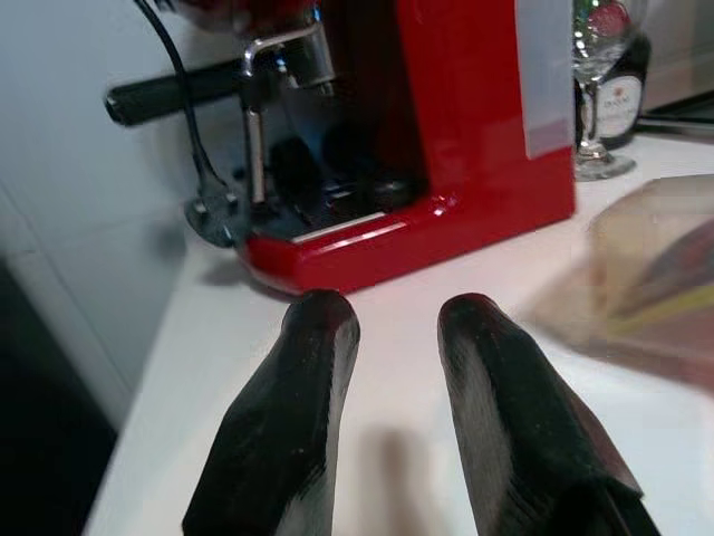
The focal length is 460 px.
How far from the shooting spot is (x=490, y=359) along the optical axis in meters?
0.074

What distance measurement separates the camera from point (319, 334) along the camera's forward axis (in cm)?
8.0

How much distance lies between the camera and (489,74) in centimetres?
27.6

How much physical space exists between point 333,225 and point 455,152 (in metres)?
0.094

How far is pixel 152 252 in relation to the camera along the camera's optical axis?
50.4 centimetres

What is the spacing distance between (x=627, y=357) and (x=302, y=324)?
16.8 centimetres

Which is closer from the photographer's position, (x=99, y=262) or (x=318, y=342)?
(x=318, y=342)

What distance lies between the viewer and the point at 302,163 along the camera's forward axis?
17.86 inches

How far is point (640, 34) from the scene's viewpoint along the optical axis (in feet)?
1.390

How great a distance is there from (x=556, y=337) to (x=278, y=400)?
18.5cm

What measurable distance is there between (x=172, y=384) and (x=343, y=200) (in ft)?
0.592

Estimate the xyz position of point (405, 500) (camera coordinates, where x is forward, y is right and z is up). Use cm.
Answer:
(16.0, 1.6, -8.3)

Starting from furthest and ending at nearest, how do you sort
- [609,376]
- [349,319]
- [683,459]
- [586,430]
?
[609,376]
[683,459]
[349,319]
[586,430]

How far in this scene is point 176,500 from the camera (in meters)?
0.186

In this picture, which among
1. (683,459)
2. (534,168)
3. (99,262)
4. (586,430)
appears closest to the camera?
(586,430)

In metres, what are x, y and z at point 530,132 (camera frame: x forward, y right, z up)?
(0.299, 0.114, 0.091)

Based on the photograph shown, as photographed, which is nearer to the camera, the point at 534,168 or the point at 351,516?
the point at 351,516

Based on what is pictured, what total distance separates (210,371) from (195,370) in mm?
11

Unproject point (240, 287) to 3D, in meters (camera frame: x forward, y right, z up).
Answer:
(0.363, -0.096, -0.015)

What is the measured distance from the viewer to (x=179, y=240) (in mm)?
506

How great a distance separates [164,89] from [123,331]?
325mm

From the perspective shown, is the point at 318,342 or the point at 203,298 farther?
the point at 203,298

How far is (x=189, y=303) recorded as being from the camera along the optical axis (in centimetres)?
36.4
